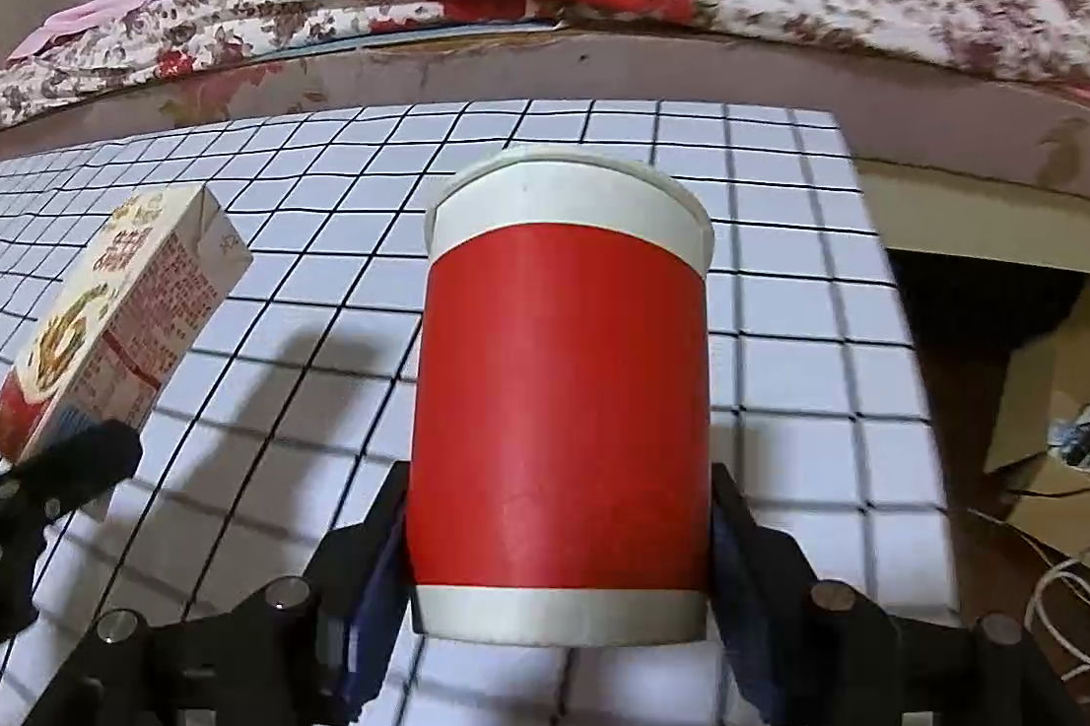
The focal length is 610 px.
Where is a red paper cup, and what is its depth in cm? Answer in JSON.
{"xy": [557, 499], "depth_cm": 8.3}
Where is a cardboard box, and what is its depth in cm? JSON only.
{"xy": [141, 291], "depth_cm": 14.8}
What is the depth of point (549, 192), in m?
0.101
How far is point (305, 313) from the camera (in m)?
0.278
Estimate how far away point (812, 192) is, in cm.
30.7
